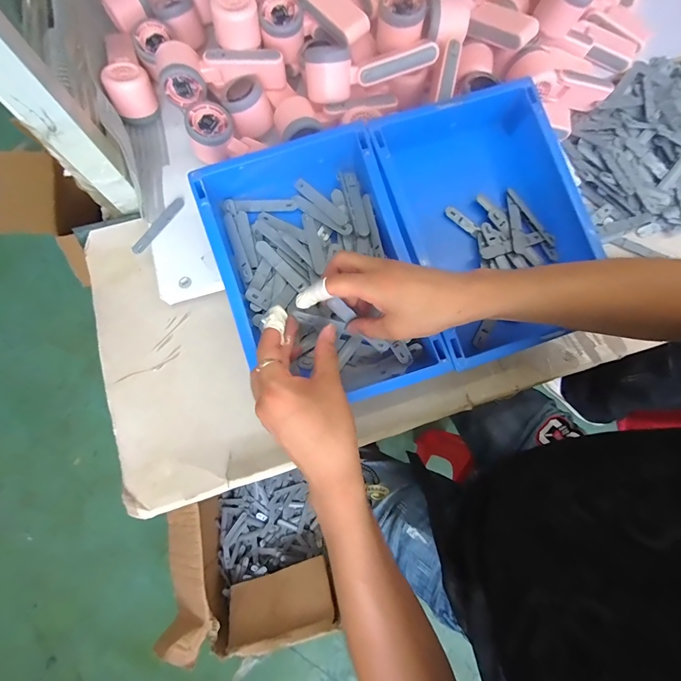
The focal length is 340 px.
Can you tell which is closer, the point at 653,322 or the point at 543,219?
the point at 653,322

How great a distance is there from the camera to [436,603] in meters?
0.537

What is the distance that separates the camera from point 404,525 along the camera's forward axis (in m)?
0.557

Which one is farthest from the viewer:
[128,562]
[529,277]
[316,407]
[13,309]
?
[13,309]

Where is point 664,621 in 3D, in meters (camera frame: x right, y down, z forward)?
(0.191, 0.166, 0.203)

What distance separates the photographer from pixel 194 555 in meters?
0.843

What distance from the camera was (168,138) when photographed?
1.650ft

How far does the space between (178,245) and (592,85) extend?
25.01 inches

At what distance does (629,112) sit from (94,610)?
5.238 ft

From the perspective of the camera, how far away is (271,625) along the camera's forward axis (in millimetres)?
845

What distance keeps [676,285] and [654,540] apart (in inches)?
8.35

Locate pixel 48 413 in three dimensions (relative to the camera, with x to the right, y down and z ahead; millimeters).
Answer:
(-820, 206, 964)

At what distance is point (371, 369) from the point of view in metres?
0.410

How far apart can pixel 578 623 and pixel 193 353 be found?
18.25 inches

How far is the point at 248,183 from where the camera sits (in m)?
0.442

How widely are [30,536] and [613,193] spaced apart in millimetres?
1599

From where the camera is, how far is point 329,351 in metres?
0.322

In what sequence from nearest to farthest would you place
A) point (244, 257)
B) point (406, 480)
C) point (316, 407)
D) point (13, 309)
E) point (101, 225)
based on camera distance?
point (316, 407) → point (244, 257) → point (101, 225) → point (406, 480) → point (13, 309)

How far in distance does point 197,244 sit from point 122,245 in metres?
0.119

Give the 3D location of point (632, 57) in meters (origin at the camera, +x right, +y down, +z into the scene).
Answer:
(0.450, -0.437, 0.529)

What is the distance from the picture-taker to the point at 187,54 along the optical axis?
45.0cm

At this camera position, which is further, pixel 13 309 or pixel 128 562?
pixel 13 309
